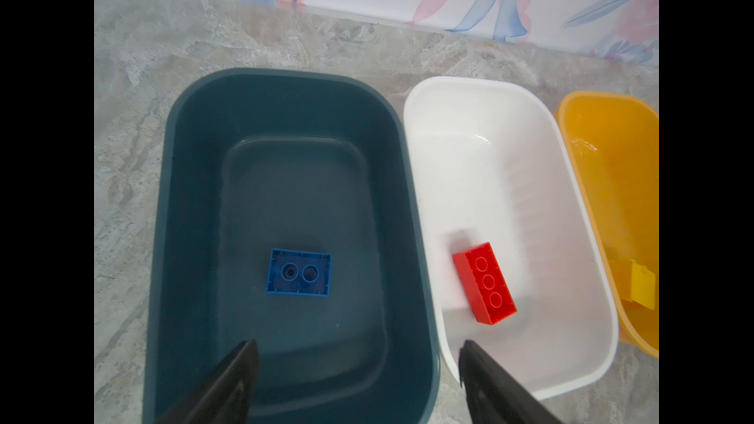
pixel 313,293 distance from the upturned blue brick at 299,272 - 0.8 in
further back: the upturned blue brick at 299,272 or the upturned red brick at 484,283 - the upturned red brick
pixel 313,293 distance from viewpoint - 7.2 in
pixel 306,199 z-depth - 8.6 in
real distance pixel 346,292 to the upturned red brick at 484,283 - 5.2 in
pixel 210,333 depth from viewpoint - 6.5 in
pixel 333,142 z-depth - 9.3 in
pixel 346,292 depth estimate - 8.2 in
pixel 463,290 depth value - 9.6 in
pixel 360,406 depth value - 6.9 in
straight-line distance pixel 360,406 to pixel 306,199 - 6.4 in
